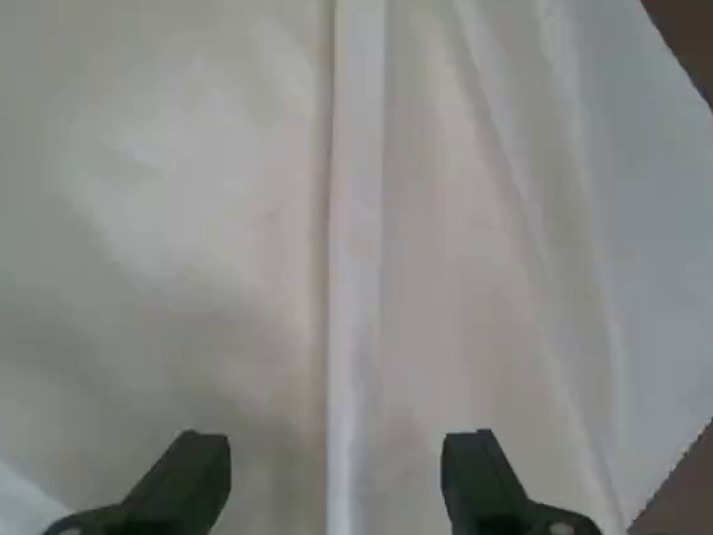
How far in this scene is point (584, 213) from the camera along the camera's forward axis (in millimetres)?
246

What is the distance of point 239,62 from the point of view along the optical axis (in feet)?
0.67

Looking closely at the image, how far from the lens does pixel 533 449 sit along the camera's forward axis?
240mm

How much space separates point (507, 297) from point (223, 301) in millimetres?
130

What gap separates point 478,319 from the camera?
232mm

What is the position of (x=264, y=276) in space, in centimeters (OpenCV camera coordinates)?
(-3.8, 0.4, 20.8)

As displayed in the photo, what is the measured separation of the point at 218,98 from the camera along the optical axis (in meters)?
0.20

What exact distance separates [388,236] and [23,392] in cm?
15.4

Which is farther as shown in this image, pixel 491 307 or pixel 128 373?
pixel 491 307

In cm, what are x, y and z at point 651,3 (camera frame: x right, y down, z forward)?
(15.0, -13.5, 25.3)

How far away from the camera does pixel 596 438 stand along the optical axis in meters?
0.25

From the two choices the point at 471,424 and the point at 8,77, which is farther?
the point at 471,424

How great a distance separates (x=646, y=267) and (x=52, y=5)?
28.8 cm

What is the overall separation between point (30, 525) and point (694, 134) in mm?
356

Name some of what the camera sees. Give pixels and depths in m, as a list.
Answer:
- tablecloth [213, 165]: 0.202 m

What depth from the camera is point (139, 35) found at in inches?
7.65

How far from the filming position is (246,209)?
0.673 ft
